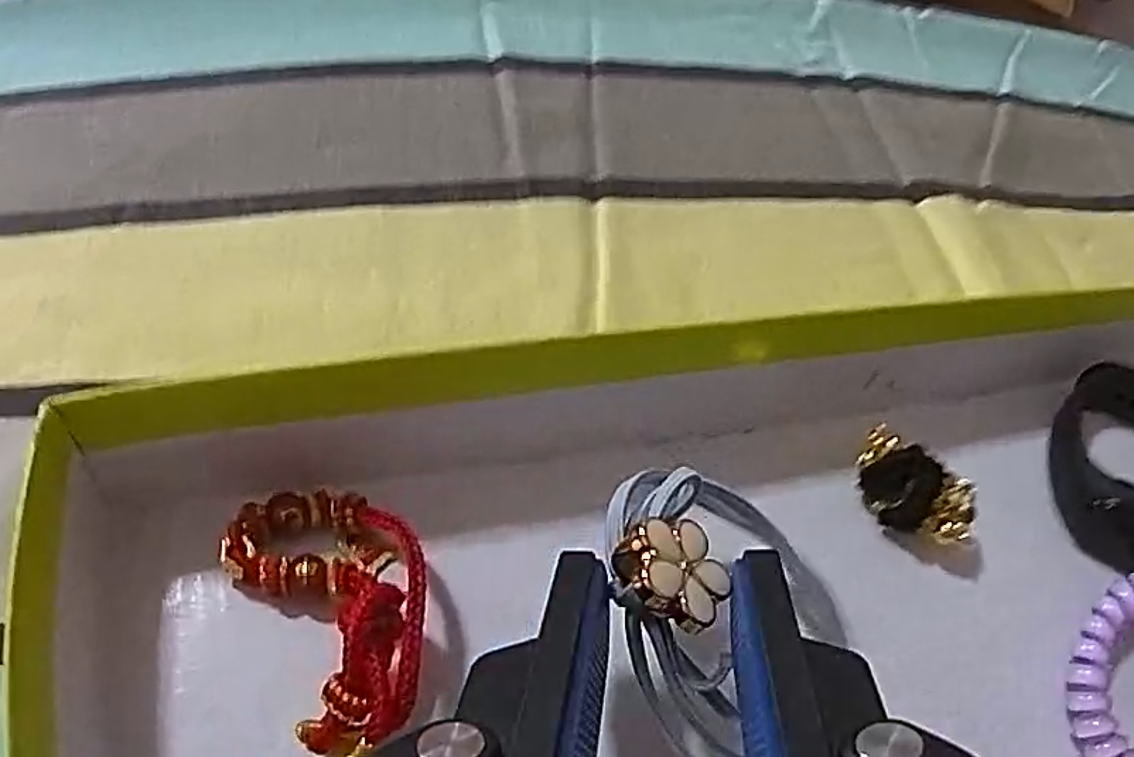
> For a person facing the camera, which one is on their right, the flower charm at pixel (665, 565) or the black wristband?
the flower charm
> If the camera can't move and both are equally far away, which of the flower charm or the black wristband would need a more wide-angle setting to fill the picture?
the black wristband
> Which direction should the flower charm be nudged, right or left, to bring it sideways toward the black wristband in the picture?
right
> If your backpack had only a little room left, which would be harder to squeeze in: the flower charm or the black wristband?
the black wristband
